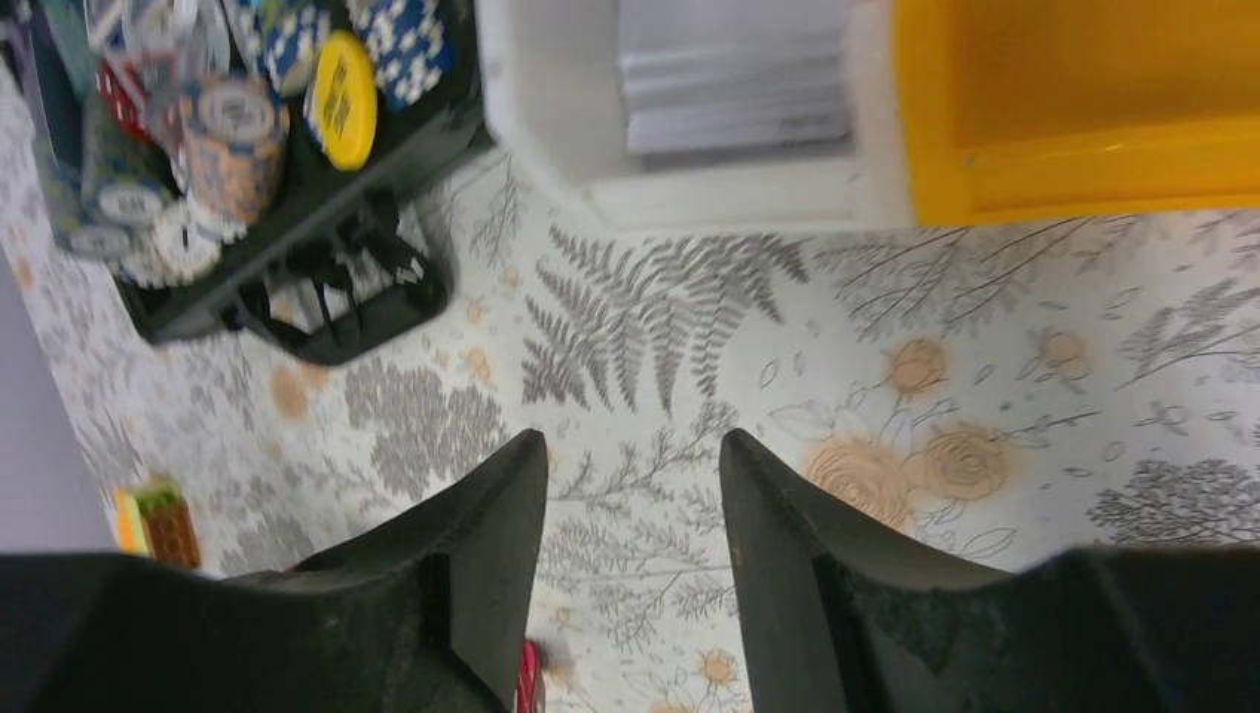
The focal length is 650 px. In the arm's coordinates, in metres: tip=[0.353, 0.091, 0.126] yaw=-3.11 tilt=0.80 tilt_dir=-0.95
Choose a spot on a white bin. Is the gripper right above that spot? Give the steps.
White bin: pixel (549, 37)
Spot straight below the gripper: (790, 345)
Gap right in the image ≈ -0.066 m
Gap up in the image ≈ 0.107 m
Image right, in the arm's axes = (cos(yaw), sin(yaw)) = (cos(-3.11), sin(-3.11)) = (-1.000, -0.032)
Image up, in the arm's axes = (-sin(yaw), cos(yaw)) = (0.032, -1.000)
Move = gap right × image right + gap up × image up = -0.066 × (-1.000, -0.032) + 0.107 × (0.032, -1.000) = (0.069, -0.105) m
Goal = tip + move = (0.353, 0.091) + (0.069, -0.105) = (0.422, -0.014) m
Distance to move = √(0.069² + (-0.105)²) = 0.126 m
Lined up (within 0.02 m)? 0.126 ≥ 0.02, so no
